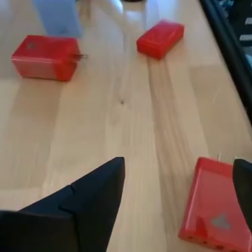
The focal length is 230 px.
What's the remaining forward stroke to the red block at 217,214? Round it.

0.02 m

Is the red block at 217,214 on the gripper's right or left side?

right

